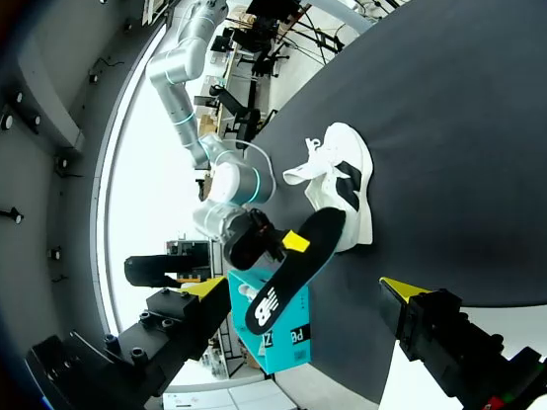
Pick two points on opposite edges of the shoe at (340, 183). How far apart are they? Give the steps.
Actual span ≈ 23.5 cm
Opposite edges: (308, 139), (371, 226)
Apparent span = √((371 − 308)² + (226 − 139)²) = 107 px
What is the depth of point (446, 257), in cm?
27.2
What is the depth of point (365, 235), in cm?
40.9
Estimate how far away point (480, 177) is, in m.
0.23
